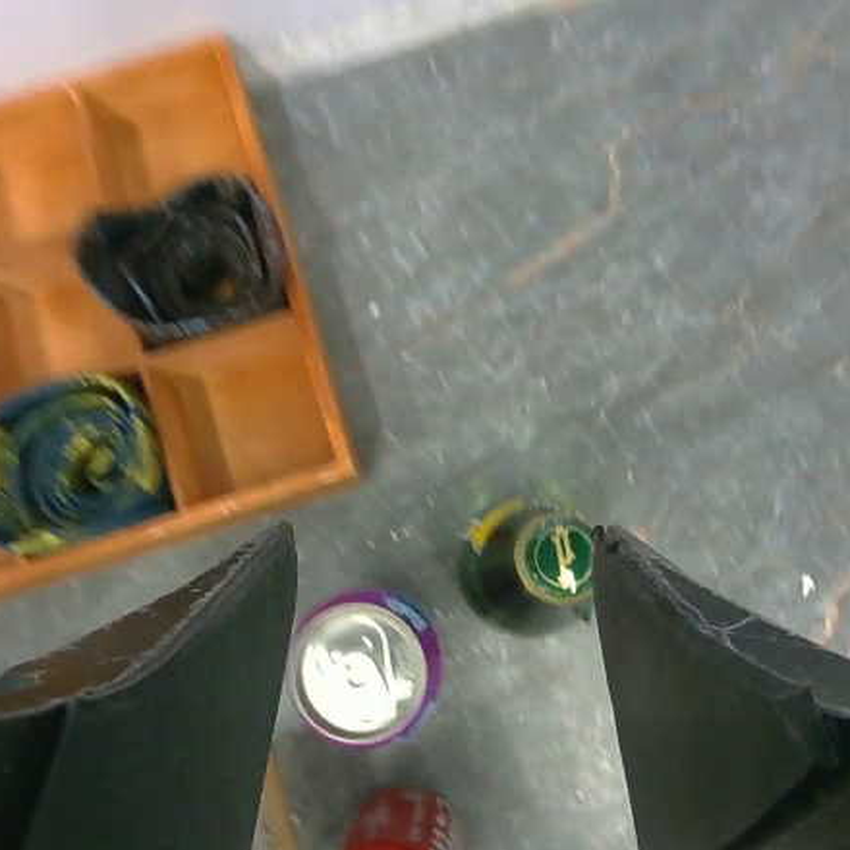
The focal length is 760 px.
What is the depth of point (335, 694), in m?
0.300
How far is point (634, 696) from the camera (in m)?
0.117
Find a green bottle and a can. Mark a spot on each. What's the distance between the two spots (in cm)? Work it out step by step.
Green bottle: pixel (526, 555), depth ≈ 23.7 cm
Can: pixel (364, 657), depth ≈ 30.2 cm
Offset in the image plane ≈ 7.6 cm
Depth offset = 30.2 - 23.7 = 6.5 cm
Distance = √(offset in the image plane² + depth offset²) = √(7.6² + 6.5²) = 10.0 cm
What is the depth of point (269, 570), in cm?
12.6
